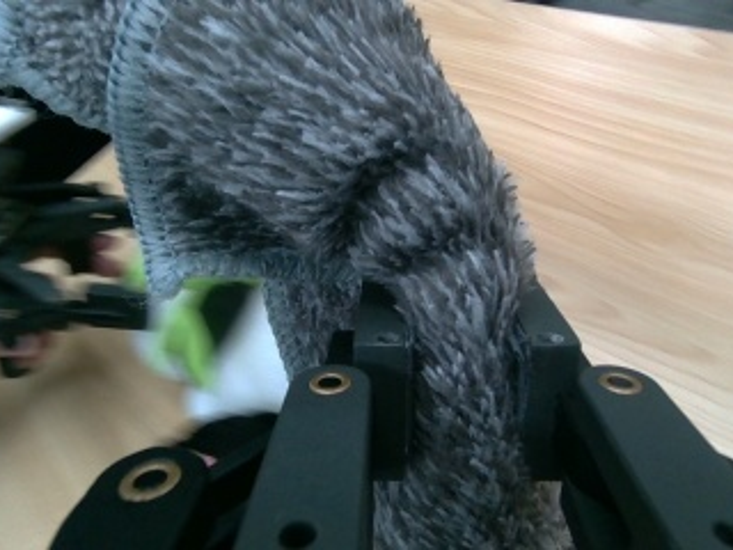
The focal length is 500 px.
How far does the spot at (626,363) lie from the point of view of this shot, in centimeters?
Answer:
Depth: 24.4cm.
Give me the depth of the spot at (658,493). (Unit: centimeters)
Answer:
I'd estimate 4.9cm.
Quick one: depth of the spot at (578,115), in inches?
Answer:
That's 13.6in.
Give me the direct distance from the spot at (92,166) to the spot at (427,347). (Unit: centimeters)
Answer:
Roughly 54.0cm.
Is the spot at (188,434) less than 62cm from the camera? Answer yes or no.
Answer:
Yes.
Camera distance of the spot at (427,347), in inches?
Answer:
3.2in or so.
